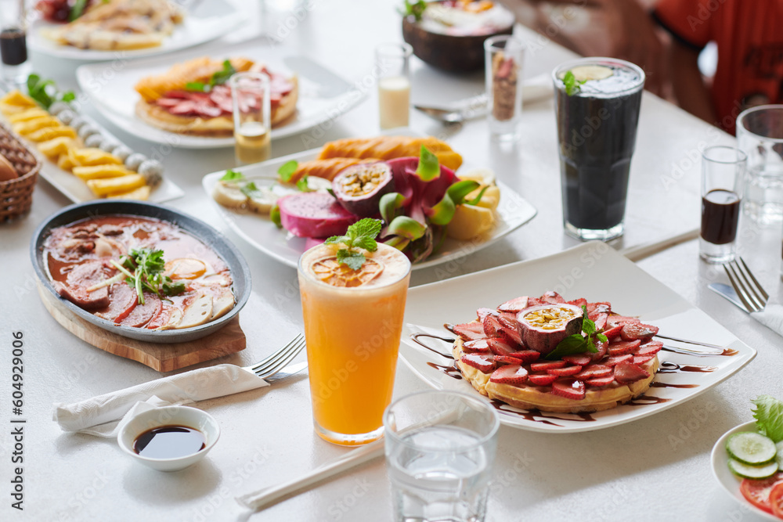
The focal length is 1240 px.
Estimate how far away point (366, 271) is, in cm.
84.7
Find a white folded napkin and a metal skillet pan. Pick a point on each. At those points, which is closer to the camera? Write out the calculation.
White folded napkin: pixel (153, 397), depth: about 91.1 cm
Metal skillet pan: pixel (156, 214), depth: about 112.9 cm
Comparison: 91.1 < 112.9
Closer: white folded napkin
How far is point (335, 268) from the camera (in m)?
0.85
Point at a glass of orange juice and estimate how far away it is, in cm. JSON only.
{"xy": [351, 339], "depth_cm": 84.8}
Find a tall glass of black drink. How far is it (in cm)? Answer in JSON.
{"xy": [596, 142], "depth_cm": 110.8}
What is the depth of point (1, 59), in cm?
149.1
